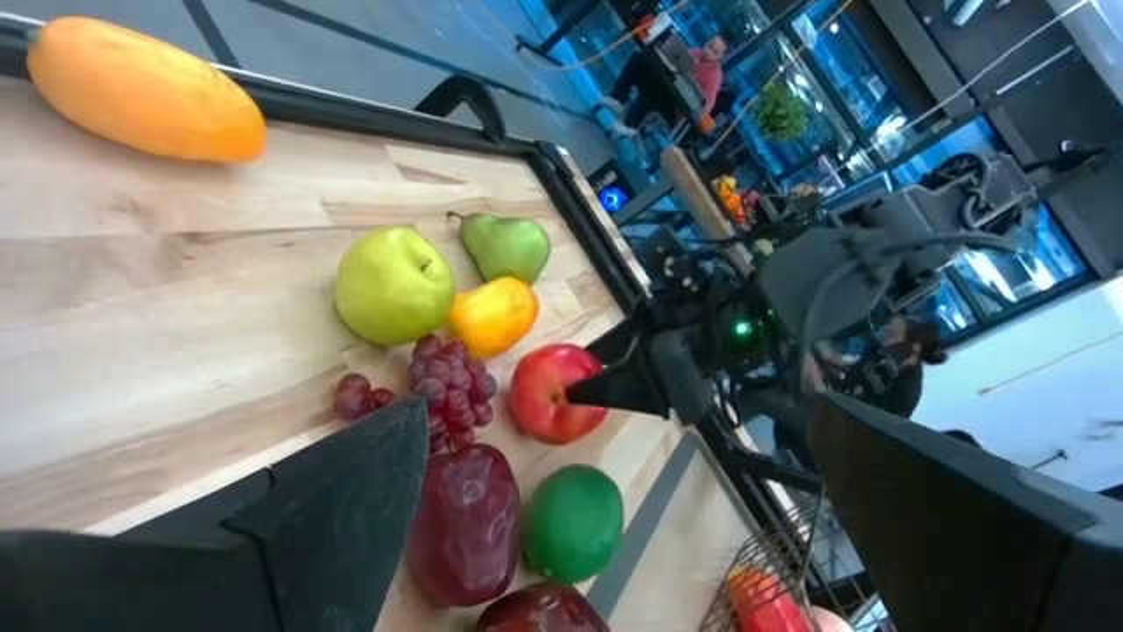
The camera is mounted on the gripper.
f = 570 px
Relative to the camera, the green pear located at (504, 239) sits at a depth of 51.9 cm.
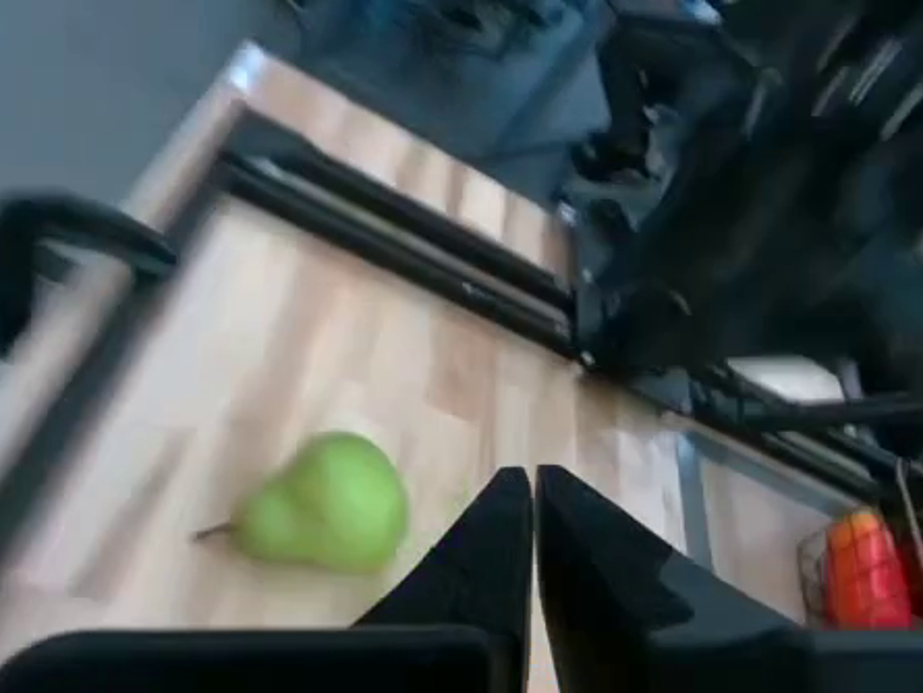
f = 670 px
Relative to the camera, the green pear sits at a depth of 33.5 cm.
